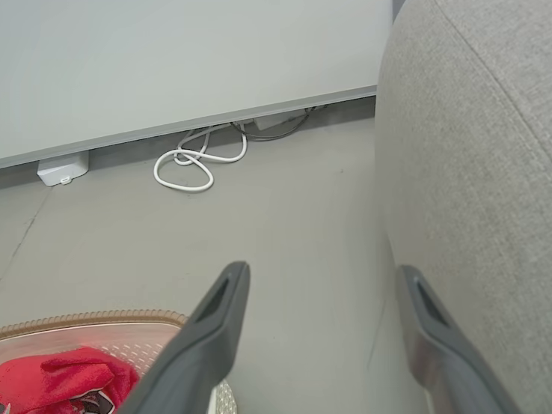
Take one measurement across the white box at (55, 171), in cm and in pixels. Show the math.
True size ≈ 10.0 cm
Endpoints: (37, 175), (88, 165)
Size in the image = sqrt((88 - 37)^2 + (175 - 165)^2) = 52 px
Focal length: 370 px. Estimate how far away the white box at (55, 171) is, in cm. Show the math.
Depth = focal length * true size / size in the image = 370 * 10.0 / 52 = 71.2 cm
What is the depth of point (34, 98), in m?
0.611
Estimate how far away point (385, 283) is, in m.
0.512
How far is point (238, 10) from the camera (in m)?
0.549
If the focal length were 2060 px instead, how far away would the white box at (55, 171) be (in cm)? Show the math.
Depth = focal length * true size / size in the image = 2060 * 10.0 / 52 = 396.2 cm
